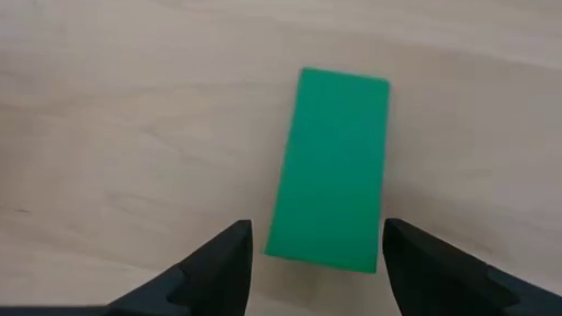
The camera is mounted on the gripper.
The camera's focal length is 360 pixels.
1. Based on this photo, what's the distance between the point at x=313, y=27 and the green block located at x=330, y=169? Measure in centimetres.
Roughly 4.9 centimetres in a straight line.
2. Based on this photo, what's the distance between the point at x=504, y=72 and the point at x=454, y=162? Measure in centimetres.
Roughly 3.2 centimetres in a straight line.
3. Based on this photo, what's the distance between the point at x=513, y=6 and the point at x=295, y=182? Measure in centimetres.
Roughly 8.8 centimetres in a straight line.
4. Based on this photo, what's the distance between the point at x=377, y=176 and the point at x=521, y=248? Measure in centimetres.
Roughly 5.2 centimetres in a straight line.
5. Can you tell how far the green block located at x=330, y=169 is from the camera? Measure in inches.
Looks like 4.0 inches.
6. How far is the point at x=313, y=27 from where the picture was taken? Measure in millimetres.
Approximately 119 millimetres.
